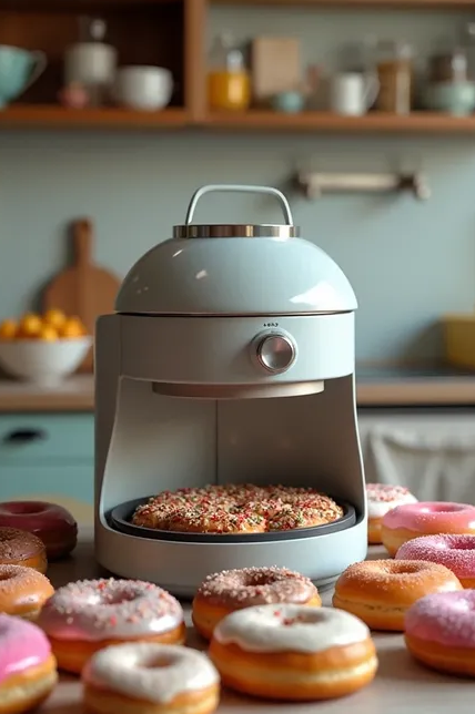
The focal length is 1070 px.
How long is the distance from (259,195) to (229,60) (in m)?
0.44

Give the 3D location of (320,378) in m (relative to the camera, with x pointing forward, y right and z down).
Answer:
(1.28, 0.10, 0.03)

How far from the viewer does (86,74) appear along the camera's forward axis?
3205 mm

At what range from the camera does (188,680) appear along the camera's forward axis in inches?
33.2

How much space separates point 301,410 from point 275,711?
2.10ft

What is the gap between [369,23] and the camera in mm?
3468

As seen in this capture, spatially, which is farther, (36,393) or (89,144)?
(89,144)

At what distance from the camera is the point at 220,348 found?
124cm

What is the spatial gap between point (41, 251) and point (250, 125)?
0.79 metres

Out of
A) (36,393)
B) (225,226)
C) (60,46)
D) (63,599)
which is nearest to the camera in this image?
(63,599)

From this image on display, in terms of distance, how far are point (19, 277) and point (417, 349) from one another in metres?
1.33

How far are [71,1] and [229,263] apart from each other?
225cm

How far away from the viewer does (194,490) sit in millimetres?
1395

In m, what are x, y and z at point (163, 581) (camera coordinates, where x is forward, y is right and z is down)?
(1.20, -0.08, 0.25)

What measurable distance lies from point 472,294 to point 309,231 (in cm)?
60

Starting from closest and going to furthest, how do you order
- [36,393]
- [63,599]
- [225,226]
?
[63,599] < [225,226] < [36,393]

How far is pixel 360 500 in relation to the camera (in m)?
1.37

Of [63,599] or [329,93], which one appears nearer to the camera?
[63,599]

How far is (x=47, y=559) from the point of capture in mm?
1345

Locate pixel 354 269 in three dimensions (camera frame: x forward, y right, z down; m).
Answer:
(3.54, 0.39, -0.29)

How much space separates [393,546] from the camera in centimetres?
137

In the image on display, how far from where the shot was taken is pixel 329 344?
4.22 ft

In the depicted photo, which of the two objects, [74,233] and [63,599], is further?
[74,233]
